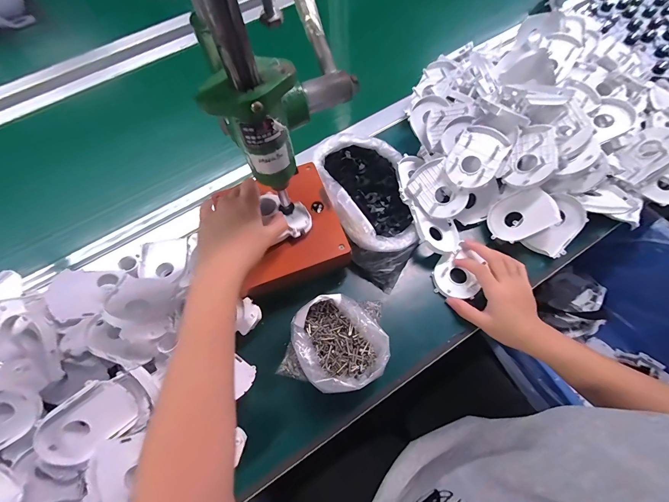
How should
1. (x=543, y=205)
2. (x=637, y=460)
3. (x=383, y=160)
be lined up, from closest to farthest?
(x=637, y=460) < (x=543, y=205) < (x=383, y=160)

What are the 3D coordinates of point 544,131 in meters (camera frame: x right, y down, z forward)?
(0.274, -0.157, 0.395)

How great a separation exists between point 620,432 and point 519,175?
29.3 cm

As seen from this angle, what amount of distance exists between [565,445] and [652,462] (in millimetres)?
50

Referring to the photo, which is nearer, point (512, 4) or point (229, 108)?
point (229, 108)

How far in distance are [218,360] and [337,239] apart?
0.19 m

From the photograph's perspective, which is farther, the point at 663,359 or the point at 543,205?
the point at 663,359

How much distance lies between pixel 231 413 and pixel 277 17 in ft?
1.00

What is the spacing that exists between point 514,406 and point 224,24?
63.3 cm

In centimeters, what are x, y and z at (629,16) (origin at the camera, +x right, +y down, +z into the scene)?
(59.5, -47.4, 60.8)

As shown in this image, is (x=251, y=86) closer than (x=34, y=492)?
Yes

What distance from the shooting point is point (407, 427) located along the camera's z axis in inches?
20.87

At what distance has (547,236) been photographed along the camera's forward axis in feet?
1.38

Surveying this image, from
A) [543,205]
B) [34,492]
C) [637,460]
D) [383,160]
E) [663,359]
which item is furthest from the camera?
[663,359]

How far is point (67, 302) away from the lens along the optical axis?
0.35 metres

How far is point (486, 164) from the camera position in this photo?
404 mm

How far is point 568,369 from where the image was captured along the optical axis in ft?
1.17

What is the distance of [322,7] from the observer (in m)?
0.84

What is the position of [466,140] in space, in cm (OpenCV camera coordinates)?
(17.8, -14.9, 40.6)

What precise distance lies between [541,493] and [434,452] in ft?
0.58

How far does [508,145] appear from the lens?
0.40 m

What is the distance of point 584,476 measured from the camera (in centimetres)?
22.3

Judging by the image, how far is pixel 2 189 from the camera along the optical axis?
1191mm
